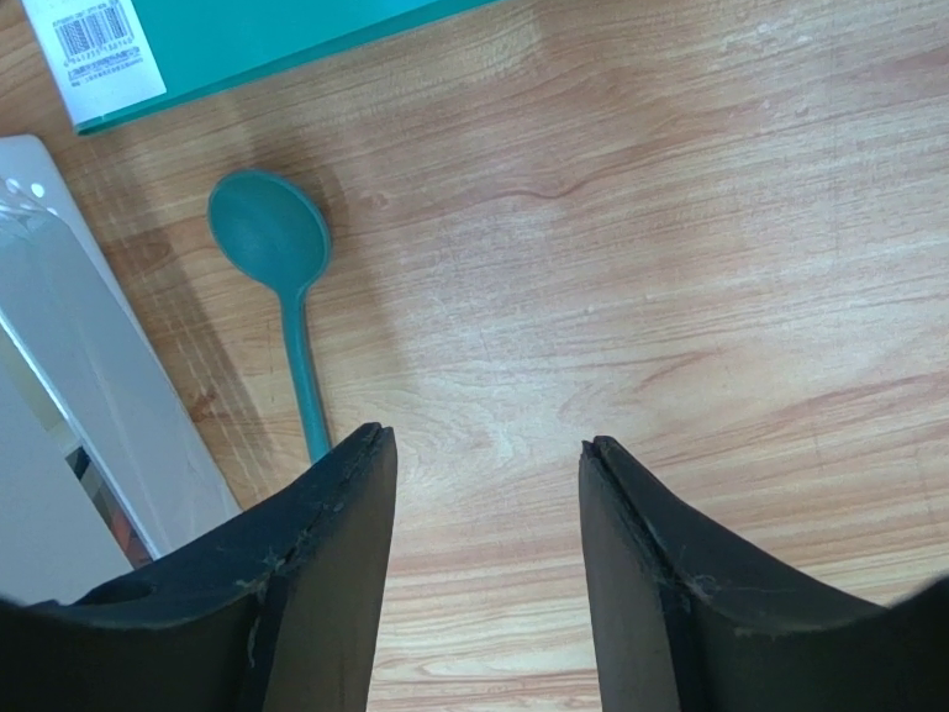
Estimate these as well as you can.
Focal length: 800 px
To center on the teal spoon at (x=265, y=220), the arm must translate left.
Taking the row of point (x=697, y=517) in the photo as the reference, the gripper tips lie above it.
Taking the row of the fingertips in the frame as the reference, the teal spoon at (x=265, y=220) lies above it.
